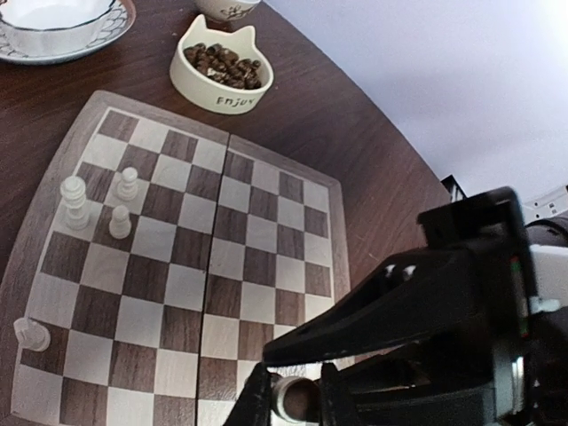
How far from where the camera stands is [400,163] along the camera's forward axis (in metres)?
0.527

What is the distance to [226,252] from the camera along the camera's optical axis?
0.755 ft

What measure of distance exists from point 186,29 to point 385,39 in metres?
0.414

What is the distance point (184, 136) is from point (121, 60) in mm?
154

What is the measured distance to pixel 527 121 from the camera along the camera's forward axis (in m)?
0.470

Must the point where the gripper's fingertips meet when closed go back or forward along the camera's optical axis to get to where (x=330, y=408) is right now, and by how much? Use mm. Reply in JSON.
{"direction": "back", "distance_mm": 28}

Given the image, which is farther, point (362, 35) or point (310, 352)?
point (362, 35)

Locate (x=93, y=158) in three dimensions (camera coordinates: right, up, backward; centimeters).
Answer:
(-15.7, 5.0, -19.7)

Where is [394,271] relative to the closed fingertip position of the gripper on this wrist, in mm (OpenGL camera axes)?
(43, 32, -30)

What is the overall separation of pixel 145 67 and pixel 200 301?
0.282 metres

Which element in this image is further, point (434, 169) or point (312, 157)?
point (434, 169)

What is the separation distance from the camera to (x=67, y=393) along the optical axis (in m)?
0.124

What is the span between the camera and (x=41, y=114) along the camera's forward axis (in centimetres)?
20.1

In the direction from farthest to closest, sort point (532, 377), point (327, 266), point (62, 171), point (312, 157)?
1. point (312, 157)
2. point (327, 266)
3. point (62, 171)
4. point (532, 377)

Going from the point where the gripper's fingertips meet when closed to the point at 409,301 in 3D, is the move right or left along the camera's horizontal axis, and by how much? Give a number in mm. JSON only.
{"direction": "right", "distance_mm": 36}

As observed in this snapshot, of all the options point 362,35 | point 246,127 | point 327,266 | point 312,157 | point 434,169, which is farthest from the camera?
point 434,169

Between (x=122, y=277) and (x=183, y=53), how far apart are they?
10.89 inches

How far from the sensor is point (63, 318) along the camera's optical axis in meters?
0.143

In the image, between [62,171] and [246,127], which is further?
[246,127]

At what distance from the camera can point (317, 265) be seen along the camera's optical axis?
10.85 inches

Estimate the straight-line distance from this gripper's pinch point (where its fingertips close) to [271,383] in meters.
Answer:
0.010

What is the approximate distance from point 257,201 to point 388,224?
0.735ft

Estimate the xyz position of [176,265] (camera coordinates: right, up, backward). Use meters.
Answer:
(-0.083, -0.032, -0.203)

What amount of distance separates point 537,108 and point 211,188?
0.641 meters

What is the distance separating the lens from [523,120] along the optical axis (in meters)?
0.475

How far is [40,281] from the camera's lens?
14.3 cm

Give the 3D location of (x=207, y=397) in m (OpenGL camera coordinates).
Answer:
(-0.057, -0.118, -0.172)
